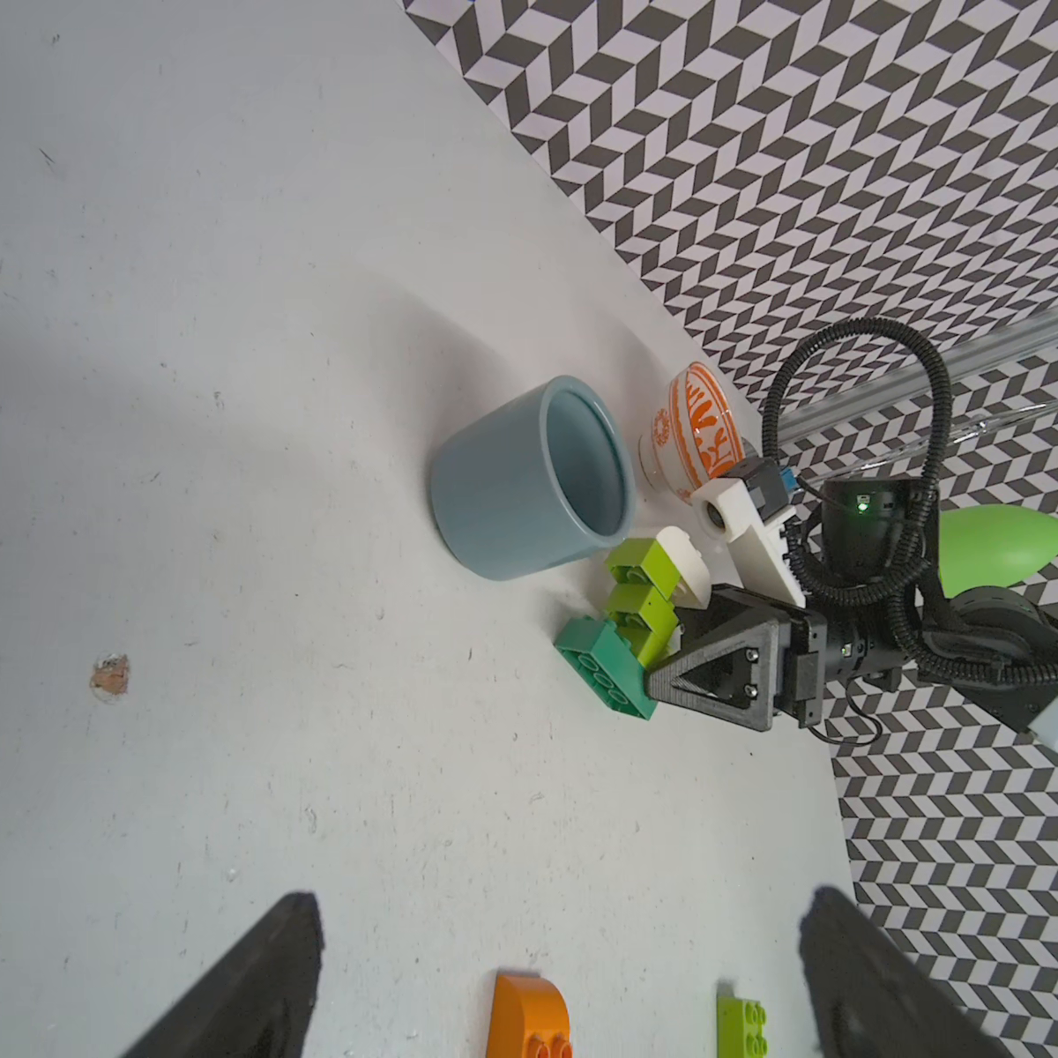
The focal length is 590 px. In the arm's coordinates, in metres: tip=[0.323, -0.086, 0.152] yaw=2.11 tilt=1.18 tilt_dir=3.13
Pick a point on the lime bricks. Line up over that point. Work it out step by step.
Lime bricks: at (638, 585)
Going straight down, the gripper lands at: (171, 888)
Error right in the picture ≈ 0.215 m
Error up in the picture ≈ 0.151 m
Picture right, in the arm's axes = (cos(yaw), sin(yaw)) = (cos(2.11), sin(2.11)) = (-0.513, 0.858)
Picture up, in the arm's axes = (-sin(yaw), cos(yaw)) = (-0.858, -0.513)
Move = error right * picture right + error up * picture up = 0.215 * (-0.513, 0.858) + 0.151 * (-0.858, -0.513) = (-0.240, 0.107) m
Goal = tip + move = (0.323, -0.086) + (-0.240, 0.107) = (0.083, 0.021) m
Distance to move = sqrt((-0.240)^2 + 0.107^2) = 0.263 m
Already lined up (within 0.02 m)? 0.263 >= 0.02, so no
